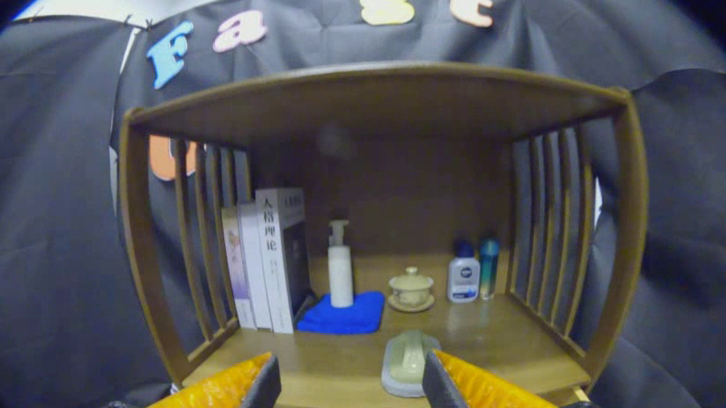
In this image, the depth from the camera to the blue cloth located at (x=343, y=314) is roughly 18.3 inches.
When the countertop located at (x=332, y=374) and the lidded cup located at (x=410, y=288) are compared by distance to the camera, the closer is the countertop.
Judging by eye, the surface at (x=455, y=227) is 21.7 inches from the camera.
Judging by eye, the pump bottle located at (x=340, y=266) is 20.6 inches from the camera.
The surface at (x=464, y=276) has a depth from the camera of 20.3 inches.
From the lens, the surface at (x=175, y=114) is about 9.9 inches away.
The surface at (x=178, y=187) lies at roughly 13.6 inches from the camera.
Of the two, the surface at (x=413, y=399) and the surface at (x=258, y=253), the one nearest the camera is the surface at (x=413, y=399).
